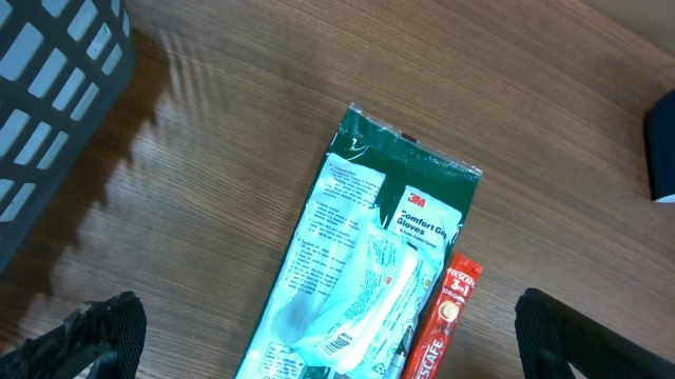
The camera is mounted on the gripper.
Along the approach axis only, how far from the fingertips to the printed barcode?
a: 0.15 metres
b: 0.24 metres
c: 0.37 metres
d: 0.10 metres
d: 0.10 metres
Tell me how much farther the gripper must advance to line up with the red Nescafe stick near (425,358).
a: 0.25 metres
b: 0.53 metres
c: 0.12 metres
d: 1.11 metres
c: 0.12 metres
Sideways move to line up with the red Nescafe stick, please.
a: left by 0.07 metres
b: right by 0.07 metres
b: right by 0.07 metres
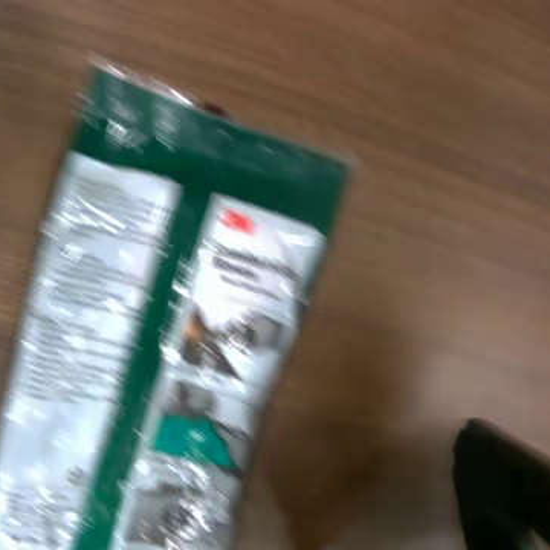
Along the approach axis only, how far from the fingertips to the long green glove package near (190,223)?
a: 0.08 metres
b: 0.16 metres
b: 0.16 metres
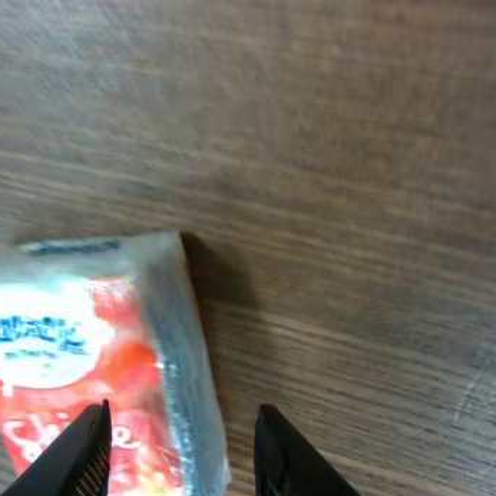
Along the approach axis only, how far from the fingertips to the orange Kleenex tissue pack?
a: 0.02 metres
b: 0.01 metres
b: 0.01 metres
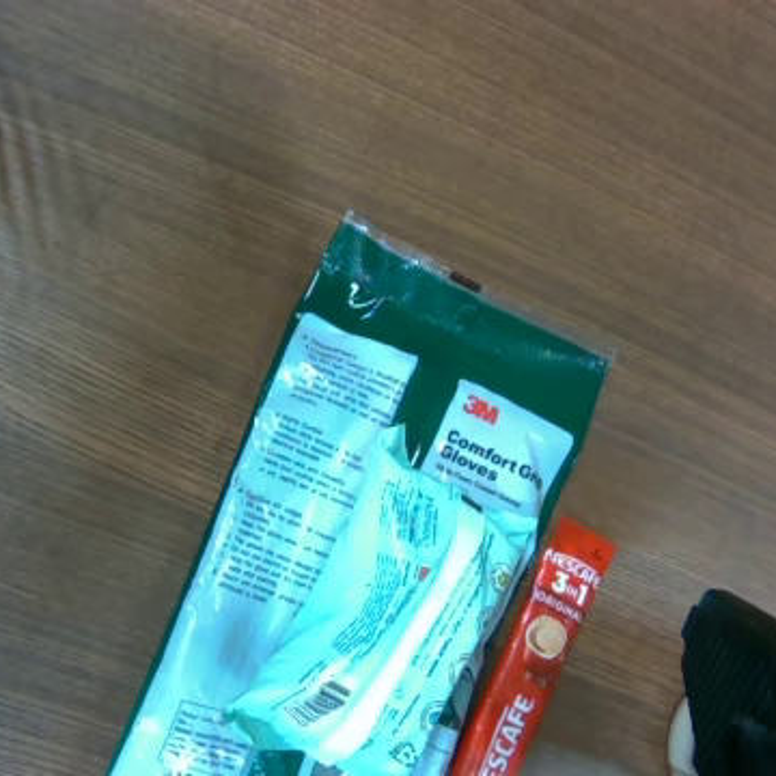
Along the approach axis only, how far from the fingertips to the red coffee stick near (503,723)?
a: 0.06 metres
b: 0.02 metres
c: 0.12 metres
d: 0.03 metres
c: 0.12 metres
